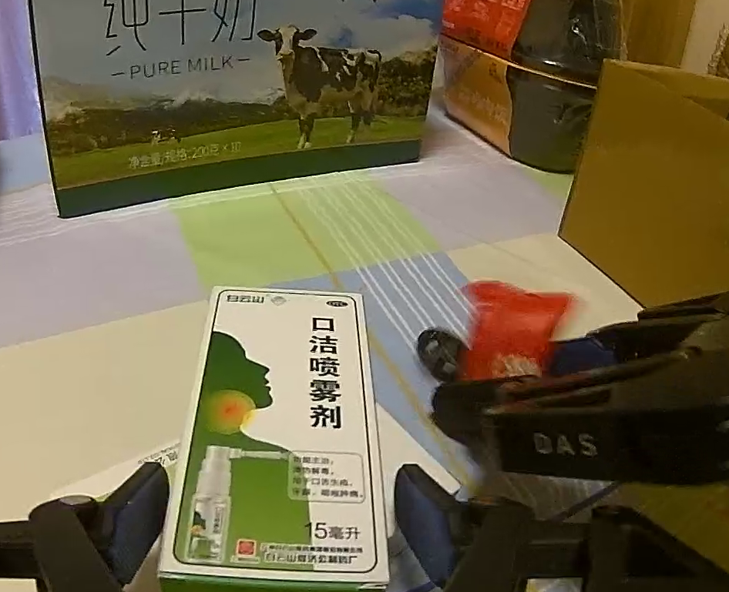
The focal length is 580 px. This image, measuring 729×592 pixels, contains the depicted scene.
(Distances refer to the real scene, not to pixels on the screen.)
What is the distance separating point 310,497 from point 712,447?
98mm

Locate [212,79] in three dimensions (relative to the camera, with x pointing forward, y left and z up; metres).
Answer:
(0.327, 0.089, 0.134)

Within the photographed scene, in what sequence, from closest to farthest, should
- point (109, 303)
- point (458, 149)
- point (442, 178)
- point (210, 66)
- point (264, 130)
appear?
point (109, 303) < point (210, 66) < point (264, 130) < point (442, 178) < point (458, 149)

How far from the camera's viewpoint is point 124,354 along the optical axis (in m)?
0.246

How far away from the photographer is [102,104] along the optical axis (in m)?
0.299

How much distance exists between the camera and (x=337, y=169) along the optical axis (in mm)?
416

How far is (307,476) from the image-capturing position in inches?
5.46

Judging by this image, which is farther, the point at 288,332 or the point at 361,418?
the point at 288,332

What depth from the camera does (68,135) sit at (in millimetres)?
298

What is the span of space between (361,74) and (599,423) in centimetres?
30.7

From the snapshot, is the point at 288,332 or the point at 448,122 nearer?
the point at 288,332

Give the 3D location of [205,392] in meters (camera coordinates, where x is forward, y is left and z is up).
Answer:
(0.155, 0.044, -0.027)

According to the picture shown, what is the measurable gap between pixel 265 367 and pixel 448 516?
78 millimetres

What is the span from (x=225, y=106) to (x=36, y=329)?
0.591 feet

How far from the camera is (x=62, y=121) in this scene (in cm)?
29.2

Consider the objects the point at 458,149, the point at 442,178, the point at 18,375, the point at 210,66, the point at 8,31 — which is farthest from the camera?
the point at 8,31

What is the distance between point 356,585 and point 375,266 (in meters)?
0.224

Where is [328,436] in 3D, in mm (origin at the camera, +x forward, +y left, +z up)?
(149, 9, -37)

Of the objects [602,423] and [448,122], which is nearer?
[602,423]

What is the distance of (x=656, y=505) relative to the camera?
8.43 inches

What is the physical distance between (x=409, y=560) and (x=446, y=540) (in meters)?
0.089

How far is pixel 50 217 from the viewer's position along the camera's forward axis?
1.082 feet

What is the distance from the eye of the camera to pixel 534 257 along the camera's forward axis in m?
0.360
